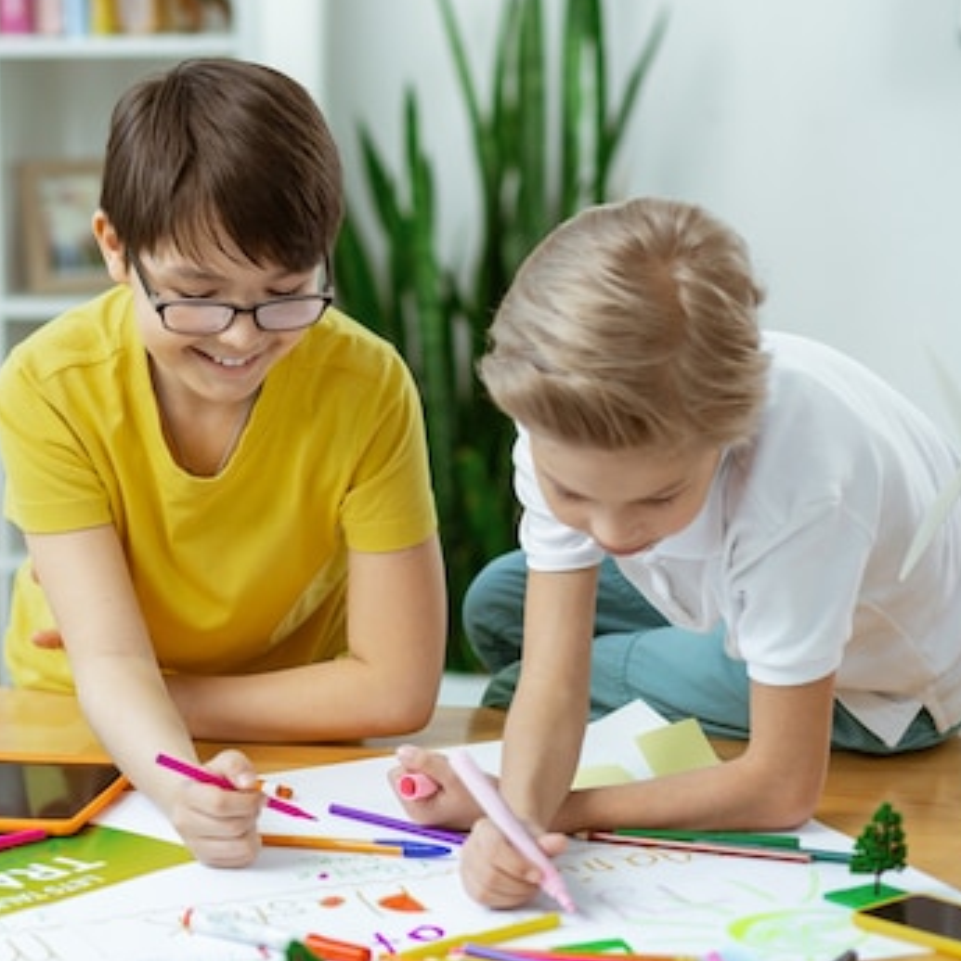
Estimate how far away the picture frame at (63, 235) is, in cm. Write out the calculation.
Edges: (57, 160), (66, 293)
Real size ≈ 21.5 cm
Size in the image = √((66 - 57)² + (293 - 160)²) = 133 px
Focal length ≈ 2240 px
Distance from the camera = focal length · real size / size in the image = 2240 · 21.5 / 133 = 362.1 cm
